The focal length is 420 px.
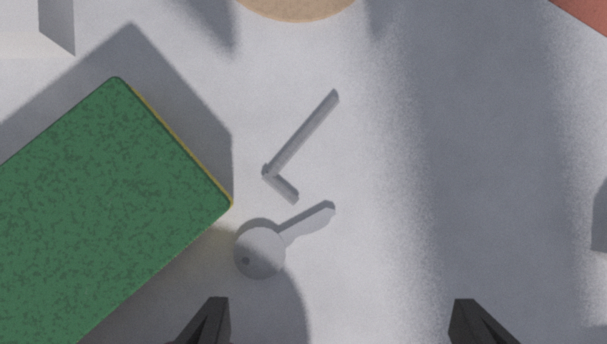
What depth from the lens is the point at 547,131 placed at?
0.727 ft

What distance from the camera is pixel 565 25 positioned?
225 millimetres

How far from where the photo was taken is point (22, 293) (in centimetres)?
16.5

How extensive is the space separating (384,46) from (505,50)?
0.217 feet

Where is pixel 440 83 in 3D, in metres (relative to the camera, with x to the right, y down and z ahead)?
(0.071, -0.046, 0.216)

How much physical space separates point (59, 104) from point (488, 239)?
0.221m

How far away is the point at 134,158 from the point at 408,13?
15.1 centimetres

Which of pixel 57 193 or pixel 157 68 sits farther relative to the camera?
pixel 157 68

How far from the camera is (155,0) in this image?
0.662 feet

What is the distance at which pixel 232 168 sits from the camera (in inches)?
7.99

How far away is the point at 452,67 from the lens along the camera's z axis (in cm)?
21.7

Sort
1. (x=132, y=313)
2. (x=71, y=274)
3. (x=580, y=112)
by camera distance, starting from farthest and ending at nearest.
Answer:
(x=580, y=112)
(x=132, y=313)
(x=71, y=274)

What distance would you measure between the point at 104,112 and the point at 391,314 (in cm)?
16.2

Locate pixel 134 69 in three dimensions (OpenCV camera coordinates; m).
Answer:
(-0.081, -0.049, 0.200)

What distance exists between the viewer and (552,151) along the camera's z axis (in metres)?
0.221

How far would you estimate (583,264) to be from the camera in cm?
22.1

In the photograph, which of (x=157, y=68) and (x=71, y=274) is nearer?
(x=71, y=274)
